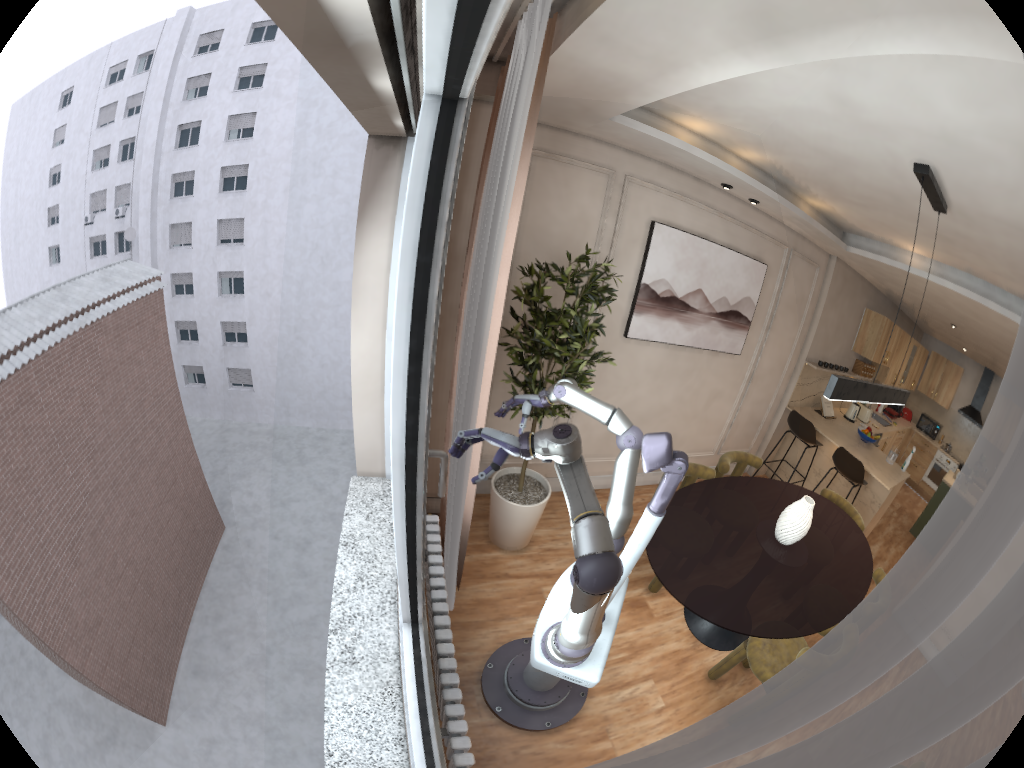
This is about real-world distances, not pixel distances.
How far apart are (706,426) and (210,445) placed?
1813.2cm

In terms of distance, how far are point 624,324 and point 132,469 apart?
9.826 meters

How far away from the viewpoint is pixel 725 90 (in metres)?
0.977

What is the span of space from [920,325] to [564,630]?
7161 mm

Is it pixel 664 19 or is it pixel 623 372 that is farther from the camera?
pixel 623 372

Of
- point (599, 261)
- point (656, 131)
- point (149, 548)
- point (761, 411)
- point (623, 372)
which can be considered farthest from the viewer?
point (149, 548)

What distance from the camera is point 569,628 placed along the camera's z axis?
721 mm

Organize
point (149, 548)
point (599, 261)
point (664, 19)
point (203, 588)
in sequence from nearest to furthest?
point (664, 19), point (599, 261), point (149, 548), point (203, 588)

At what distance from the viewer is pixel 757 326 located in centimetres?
260.4

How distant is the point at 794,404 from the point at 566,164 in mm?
3282

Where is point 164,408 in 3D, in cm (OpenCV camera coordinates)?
(-878.8, 62.0, 632.5)

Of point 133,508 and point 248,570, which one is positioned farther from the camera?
point 248,570

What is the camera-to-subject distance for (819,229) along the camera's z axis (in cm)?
185.7

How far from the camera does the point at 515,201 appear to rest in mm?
1053

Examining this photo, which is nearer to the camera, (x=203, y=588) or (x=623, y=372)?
(x=623, y=372)

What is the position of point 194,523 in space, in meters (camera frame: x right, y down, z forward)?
(-9.261, 4.069, 7.328)

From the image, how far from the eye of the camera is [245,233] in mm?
11128

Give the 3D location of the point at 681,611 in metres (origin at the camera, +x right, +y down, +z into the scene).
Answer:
(1.093, 1.467, 1.879)

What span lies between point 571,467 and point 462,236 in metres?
1.317

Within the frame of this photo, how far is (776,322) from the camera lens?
2639mm

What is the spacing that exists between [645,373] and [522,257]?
123.9cm

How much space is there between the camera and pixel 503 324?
2152 millimetres

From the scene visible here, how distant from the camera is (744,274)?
90.61 inches
